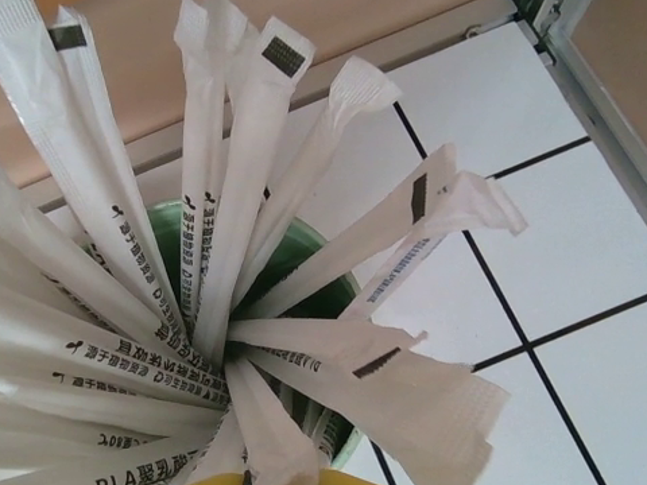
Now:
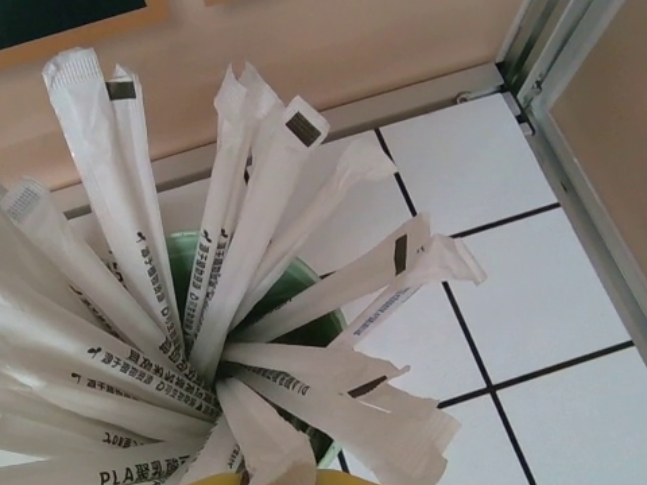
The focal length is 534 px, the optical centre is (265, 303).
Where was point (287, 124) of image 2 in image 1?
[264, 53]
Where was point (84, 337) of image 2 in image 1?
[61, 331]
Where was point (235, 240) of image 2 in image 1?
[222, 204]
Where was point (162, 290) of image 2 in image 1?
[151, 270]
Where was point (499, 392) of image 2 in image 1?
[537, 349]
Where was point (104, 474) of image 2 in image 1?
[101, 482]
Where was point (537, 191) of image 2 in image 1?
[564, 126]
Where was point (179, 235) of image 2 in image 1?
[164, 205]
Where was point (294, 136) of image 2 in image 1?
[274, 67]
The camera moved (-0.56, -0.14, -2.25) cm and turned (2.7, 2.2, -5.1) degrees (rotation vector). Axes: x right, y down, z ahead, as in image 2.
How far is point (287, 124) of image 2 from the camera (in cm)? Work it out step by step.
In image 1: (264, 53)
Lens distortion: small
With the camera's turn undone = (264, 53) rotated by (-2.7, -2.2, 5.1) degrees = (264, 83)
Parallax in y = 83 - 124 = -41 px
Pixels from centre = 83 - 303 = -220 px
Depth = (focal length * move down - pixels from centre * move ahead) / parallax = (534 * (-0.14) - (-220) * (-2.25)) / (-41) = (-74.76 - 495) / (-41) = -569.76 / (-41) = 13.9 cm
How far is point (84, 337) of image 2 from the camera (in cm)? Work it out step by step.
In image 1: (61, 331)
Lens distortion: small
With the camera's turn undone = (61, 331) rotated by (-2.7, -2.2, 5.1) degrees = (34, 337)
Parallax in x = 34 - 84 = -50 px
Pixels from centre = 34 - 265 = -231 px
Depth = (focal length * move right - pixels from centre * move ahead) / parallax = (534 * (-0.56) - (-231) * (-2.25)) / (-50) = (-299.04 - 519.75) / (-50) = -818.79 / (-50) = 16.4 cm
